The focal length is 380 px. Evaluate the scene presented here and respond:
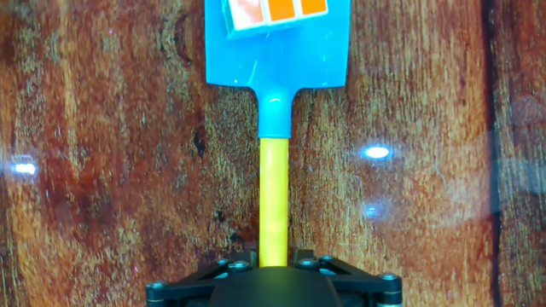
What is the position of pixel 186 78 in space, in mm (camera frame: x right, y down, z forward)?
(-65, -58, 280)

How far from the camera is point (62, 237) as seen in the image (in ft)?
0.93

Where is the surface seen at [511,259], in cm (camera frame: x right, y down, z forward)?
(17.1, 7.3, 28.2)

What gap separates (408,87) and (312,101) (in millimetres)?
70

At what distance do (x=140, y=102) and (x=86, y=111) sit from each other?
39mm

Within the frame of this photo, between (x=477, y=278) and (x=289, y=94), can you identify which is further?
(x=477, y=278)

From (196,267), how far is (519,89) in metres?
0.27

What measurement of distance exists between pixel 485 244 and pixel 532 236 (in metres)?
0.04

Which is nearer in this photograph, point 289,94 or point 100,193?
point 289,94

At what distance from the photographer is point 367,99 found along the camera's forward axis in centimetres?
28.0

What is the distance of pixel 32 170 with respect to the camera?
0.923ft

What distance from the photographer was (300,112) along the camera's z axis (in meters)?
0.28

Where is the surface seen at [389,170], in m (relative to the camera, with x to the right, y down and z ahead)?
(0.082, 0.008, 0.281)

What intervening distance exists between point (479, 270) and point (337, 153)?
134 millimetres

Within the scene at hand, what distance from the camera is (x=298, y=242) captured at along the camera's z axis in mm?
282

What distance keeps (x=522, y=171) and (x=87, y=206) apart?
12.49 inches

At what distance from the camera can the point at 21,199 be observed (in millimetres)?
282

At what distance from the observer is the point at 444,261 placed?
0.926 feet

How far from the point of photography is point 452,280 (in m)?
0.28

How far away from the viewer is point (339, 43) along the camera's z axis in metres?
0.25
